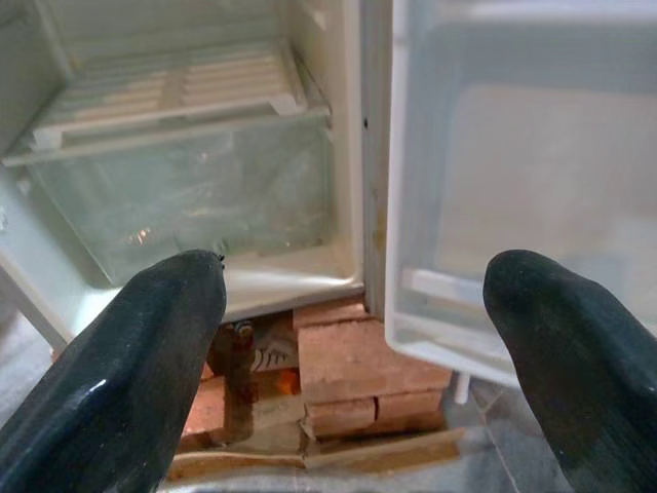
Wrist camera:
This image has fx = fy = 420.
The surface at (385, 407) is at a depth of 60.6 centimeters.
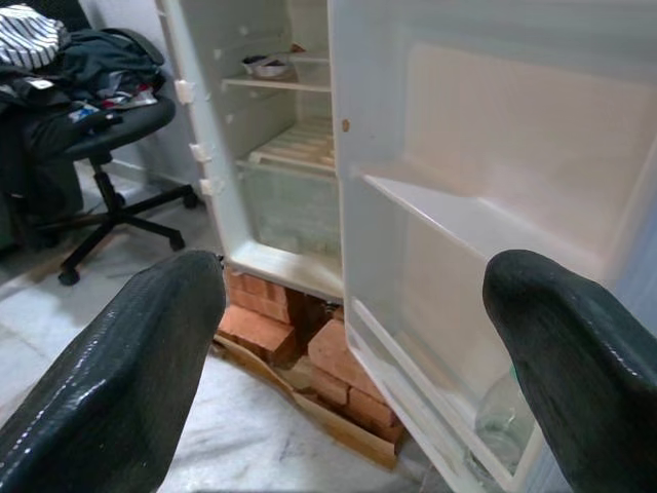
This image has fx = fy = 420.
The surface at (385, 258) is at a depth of 59.3 centimeters.
